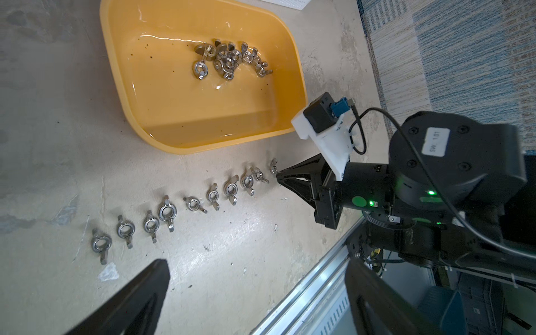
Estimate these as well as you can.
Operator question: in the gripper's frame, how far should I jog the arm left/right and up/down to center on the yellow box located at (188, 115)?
Go 3.8 inches left and 1.1 inches up.
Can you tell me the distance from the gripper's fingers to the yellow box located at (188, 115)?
That's about 8.5 inches.
